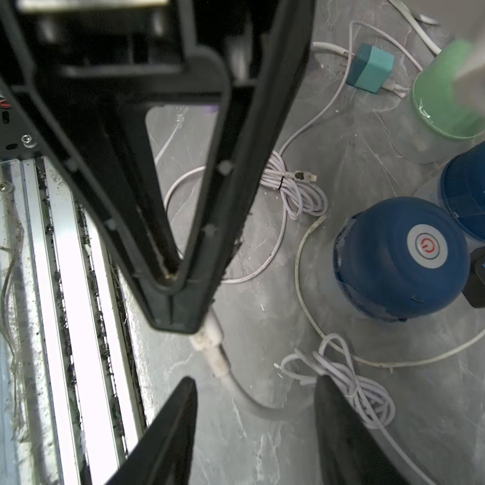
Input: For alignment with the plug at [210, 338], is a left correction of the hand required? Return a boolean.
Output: true
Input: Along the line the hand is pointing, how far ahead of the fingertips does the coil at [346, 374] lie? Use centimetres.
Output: 11.9 centimetres
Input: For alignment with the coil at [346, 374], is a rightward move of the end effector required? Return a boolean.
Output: true
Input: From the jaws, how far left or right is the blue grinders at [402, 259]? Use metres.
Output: 0.102 metres to the right
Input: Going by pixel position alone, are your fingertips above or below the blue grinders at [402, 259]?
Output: below
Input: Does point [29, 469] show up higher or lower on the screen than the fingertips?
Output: lower
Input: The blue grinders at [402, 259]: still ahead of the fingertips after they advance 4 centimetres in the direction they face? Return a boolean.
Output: true
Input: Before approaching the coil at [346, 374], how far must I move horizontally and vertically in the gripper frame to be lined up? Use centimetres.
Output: 9.4 centimetres to the right and 14.4 centimetres down
